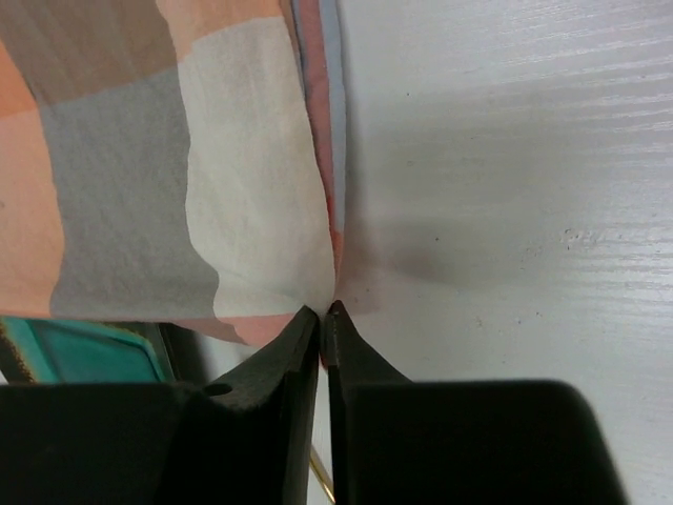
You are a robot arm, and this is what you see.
depth from camera for the spot at (504, 170) Answer: Around 13.1 centimeters
depth from camera for the spot at (605, 91) Answer: Around 11.2 centimeters
depth from camera for the spot at (634, 365) Answer: Around 14.2 centimeters
